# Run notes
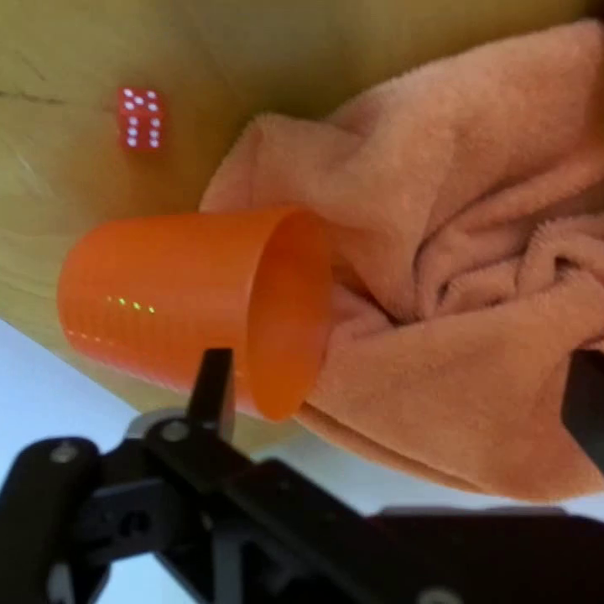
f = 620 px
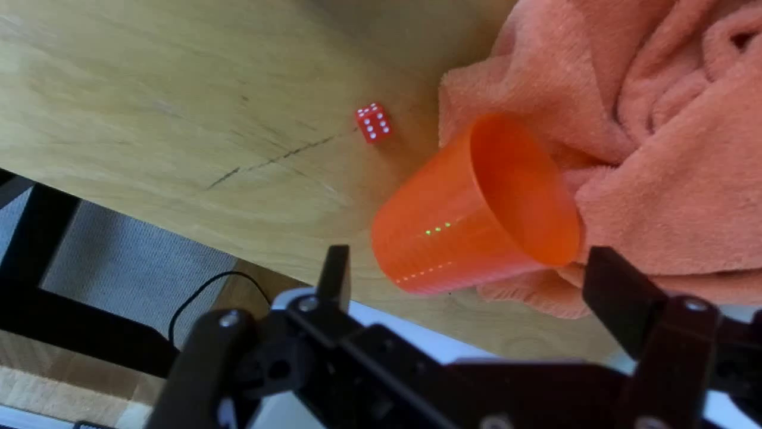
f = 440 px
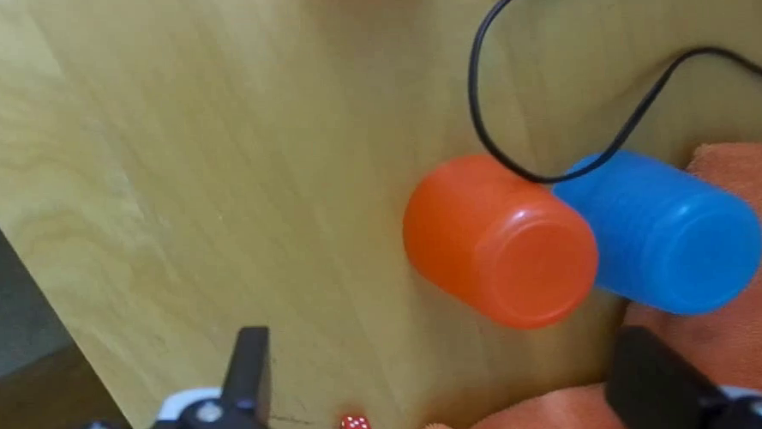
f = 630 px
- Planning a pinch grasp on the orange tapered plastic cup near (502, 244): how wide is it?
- Around 62 millimetres
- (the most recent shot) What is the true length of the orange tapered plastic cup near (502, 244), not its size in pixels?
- Around 102 millimetres
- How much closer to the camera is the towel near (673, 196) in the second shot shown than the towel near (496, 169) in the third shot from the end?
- 41 millimetres
